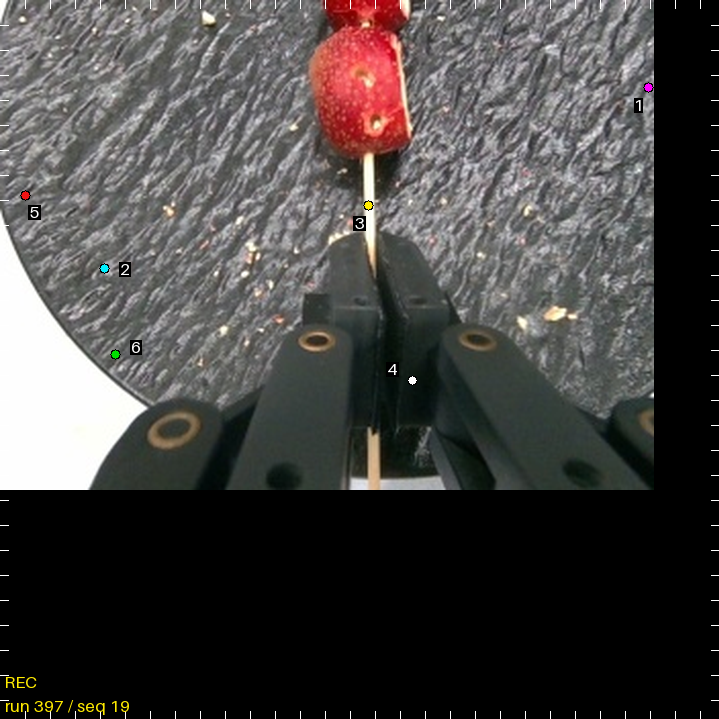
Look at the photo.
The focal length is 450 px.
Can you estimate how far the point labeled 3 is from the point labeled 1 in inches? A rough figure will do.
3 inches.
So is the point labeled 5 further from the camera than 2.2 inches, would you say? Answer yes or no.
Yes.
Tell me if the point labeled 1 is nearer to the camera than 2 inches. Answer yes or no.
No.
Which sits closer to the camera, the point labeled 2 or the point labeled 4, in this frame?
The point labeled 4.
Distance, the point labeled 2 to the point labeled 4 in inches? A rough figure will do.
3 inches.
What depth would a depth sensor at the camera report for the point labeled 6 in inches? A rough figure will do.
4 inches.
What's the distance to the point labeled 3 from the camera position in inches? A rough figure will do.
5 inches.
